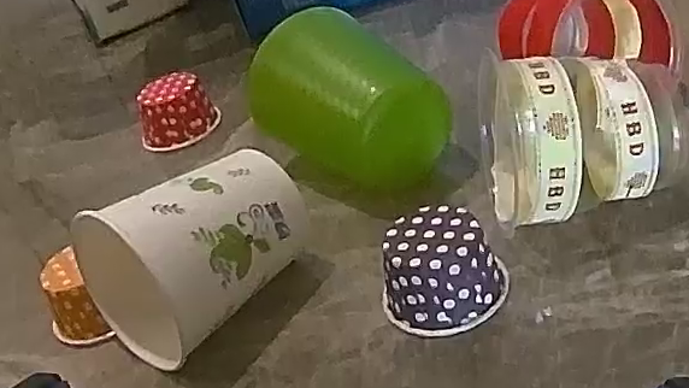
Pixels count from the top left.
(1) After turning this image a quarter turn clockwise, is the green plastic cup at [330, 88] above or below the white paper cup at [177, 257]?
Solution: Below.
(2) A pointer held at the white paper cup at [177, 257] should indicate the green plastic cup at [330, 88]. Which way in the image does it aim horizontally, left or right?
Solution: Right.
